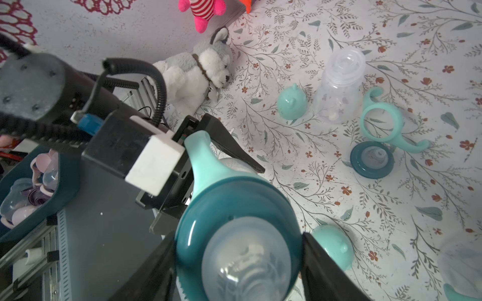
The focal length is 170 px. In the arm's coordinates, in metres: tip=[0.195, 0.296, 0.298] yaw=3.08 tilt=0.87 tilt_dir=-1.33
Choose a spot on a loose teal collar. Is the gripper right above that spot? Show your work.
Loose teal collar: at (371, 160)
Going straight down, the gripper lands at: (240, 243)
Offset right in the picture ≈ 0.161 m
Offset up in the picture ≈ 0.101 m
Picture right, in the arm's axes = (cos(yaw), sin(yaw)) = (cos(3.08), sin(3.08)) = (-0.998, 0.062)
Picture up, in the arm's axes = (-sin(yaw), cos(yaw)) = (-0.062, -0.998)
Move = offset right × picture right + offset up × picture up = 0.161 × (-0.998, 0.062) + 0.101 × (-0.062, -0.998) = (-0.167, -0.091) m
Target = tip + move = (0.195, 0.296) + (-0.167, -0.091) = (0.028, 0.205) m
Distance to move = √((-0.167)² + (-0.091)²) = 0.190 m
Lined up (within 0.02 m)? 0.190 ≥ 0.02, so no
